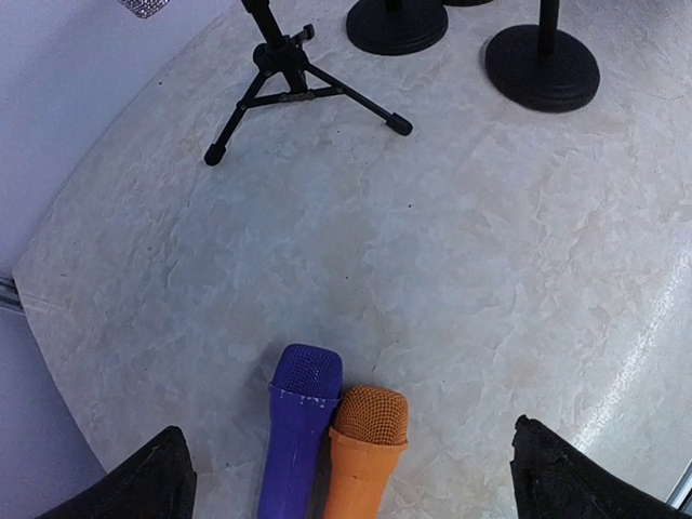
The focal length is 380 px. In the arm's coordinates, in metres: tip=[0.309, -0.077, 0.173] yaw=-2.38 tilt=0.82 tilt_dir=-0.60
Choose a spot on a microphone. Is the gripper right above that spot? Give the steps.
Microphone: at (369, 431)
Where the gripper would land: (399, 416)
Offset right in the image: about -0.017 m
Offset up in the image: about -0.009 m
Image right, in the arm's axes = (cos(yaw), sin(yaw)) = (cos(-2.38), sin(-2.38)) = (-0.724, -0.690)
Image up, in the arm's axes = (-sin(yaw), cos(yaw)) = (0.690, -0.724)
Move = offset right * image right + offset up * image up = -0.017 * (-0.724, -0.690) + (-0.009) * (0.690, -0.724) = (0.006, 0.018) m
Target = tip + move = (0.309, -0.077) + (0.006, 0.018) = (0.315, -0.059) m
Distance to move = sqrt(0.006^2 + 0.018^2) = 0.019 m
Lined up (within 0.02 m)? 0.019 < 0.02, so yes
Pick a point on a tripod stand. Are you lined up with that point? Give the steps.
Tripod stand: at (282, 54)
Where the gripper would land: (399, 416)
Offset right in the image: about -0.069 m
Offset up in the image: about 0.266 m
Image right, in the arm's axes = (cos(yaw), sin(yaw)) = (cos(-2.38), sin(-2.38)) = (-0.724, -0.690)
Image up, in the arm's axes = (-sin(yaw), cos(yaw)) = (0.690, -0.724)
Move = offset right * image right + offset up * image up = -0.069 * (-0.724, -0.690) + 0.266 * (0.690, -0.724) = (0.233, -0.145) m
Target = tip + move = (0.309, -0.077) + (0.233, -0.145) = (0.542, -0.222) m
Distance to move = sqrt(0.233^2 + (-0.145)^2) = 0.274 m
Lined up (within 0.02 m)? 0.274 >= 0.02, so no
